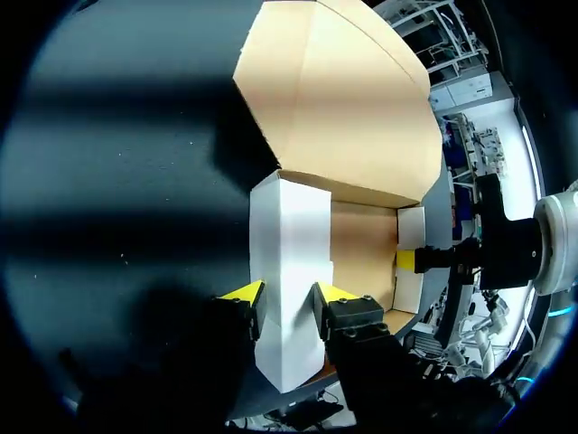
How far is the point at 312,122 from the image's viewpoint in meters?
0.095

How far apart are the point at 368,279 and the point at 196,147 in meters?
0.196

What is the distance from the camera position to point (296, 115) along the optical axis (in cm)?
9.0

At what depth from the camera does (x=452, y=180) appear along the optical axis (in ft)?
8.851

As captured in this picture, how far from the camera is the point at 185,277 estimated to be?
9.9 cm

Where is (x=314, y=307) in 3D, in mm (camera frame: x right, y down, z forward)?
(15, 58, 104)

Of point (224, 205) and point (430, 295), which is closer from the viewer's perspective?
point (224, 205)

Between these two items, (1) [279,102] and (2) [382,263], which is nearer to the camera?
(1) [279,102]

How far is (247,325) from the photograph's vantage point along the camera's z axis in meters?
0.070

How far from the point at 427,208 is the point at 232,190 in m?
0.358

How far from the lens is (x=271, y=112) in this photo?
3.26 inches

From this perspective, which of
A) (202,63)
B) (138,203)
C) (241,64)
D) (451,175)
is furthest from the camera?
(451,175)

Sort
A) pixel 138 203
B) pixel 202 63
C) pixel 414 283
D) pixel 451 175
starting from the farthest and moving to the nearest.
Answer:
pixel 451 175, pixel 414 283, pixel 202 63, pixel 138 203

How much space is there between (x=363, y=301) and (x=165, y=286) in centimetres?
11.2

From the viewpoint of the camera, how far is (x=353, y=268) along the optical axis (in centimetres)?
17.0

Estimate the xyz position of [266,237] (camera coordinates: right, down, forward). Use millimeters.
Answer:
(-14, 14, 108)

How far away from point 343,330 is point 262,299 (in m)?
0.048

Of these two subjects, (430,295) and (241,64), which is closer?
(241,64)

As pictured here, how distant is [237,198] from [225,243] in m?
0.031

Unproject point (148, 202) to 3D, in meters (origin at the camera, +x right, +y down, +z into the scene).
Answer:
(-0.085, -0.006, 0.091)

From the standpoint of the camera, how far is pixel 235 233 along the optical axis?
0.390 ft

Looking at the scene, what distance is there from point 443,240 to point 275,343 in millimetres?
494

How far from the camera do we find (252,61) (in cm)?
6.8
